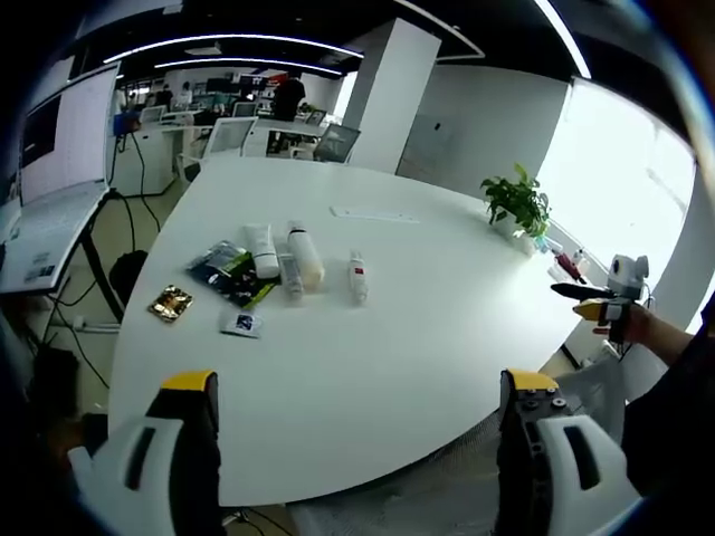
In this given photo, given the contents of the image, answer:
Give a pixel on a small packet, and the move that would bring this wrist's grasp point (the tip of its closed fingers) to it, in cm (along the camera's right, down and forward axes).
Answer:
(242, 325), offset (-16.3, 2.9, 16.8)

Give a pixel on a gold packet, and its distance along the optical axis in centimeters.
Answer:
[170,305], 26.7 centimeters

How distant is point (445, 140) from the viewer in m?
2.971

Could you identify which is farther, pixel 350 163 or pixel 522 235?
pixel 350 163

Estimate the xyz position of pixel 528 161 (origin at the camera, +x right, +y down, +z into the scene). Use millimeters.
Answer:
(1876, -1199, 1948)

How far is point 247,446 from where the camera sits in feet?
0.568

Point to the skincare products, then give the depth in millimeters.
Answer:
[296, 268], 373 millimeters

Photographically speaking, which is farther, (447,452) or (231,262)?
(231,262)

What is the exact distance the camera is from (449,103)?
2.757 metres

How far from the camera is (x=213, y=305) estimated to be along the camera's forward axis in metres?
0.301

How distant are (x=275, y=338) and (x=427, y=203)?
0.895m

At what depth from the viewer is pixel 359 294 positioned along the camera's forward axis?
1.254 feet

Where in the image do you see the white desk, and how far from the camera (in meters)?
(425, 335), 0.375 meters

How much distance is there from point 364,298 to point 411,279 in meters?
0.149

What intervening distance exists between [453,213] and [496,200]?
25.0cm

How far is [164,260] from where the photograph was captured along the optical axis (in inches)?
12.91

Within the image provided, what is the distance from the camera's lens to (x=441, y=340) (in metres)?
0.375

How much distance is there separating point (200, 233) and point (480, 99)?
350.6 centimetres

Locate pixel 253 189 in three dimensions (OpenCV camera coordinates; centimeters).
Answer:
(-33.7, -24.5, 64.8)

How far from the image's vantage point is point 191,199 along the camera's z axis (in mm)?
518
